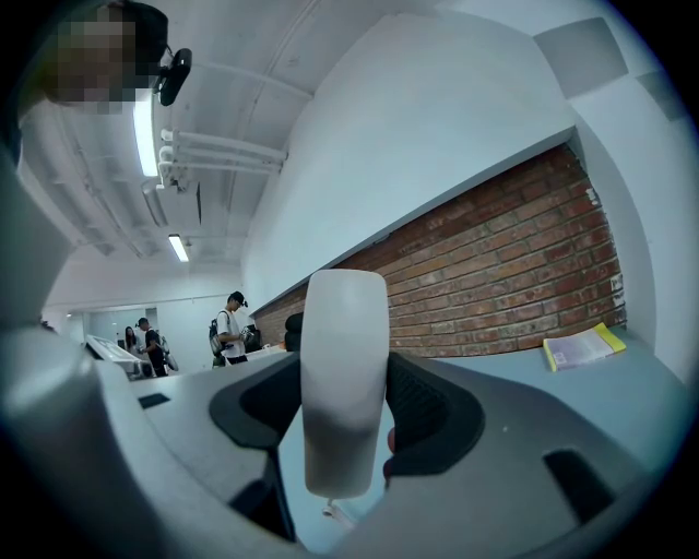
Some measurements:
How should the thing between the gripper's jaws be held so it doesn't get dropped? Grip it firmly but gently by its sides, since its smooth, rounded surface could slip.
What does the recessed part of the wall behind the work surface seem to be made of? It seems to be made of reddish-brown bricks.
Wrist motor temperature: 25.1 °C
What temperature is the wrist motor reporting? The wrist motor is reporting 25.1 °C.
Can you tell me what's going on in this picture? A gripper holds a long, rounded white object over a pale surface in a white-walled room, with a few people standing in the background.
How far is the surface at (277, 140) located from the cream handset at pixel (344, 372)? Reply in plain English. The distance separating the surface at (277, 140) and the cream handset at pixel (344, 372) is roughly 2.36 meters.
